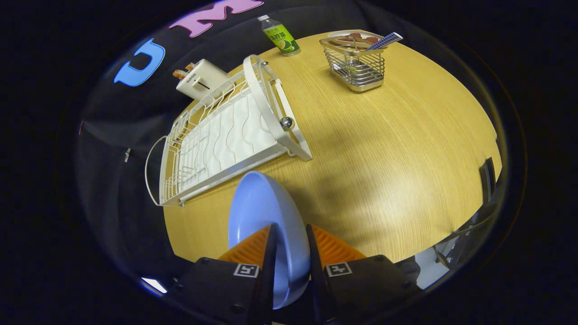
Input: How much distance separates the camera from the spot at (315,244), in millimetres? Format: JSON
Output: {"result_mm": 102}
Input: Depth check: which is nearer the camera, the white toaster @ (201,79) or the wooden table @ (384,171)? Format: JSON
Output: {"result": "wooden table"}
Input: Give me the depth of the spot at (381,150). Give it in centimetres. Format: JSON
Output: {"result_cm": 17.7}
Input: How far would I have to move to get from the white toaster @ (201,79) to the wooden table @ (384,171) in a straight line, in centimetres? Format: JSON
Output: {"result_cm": 46.7}
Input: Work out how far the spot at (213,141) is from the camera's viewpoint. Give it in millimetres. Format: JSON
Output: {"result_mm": 314}
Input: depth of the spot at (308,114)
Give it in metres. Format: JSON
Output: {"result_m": 0.244}
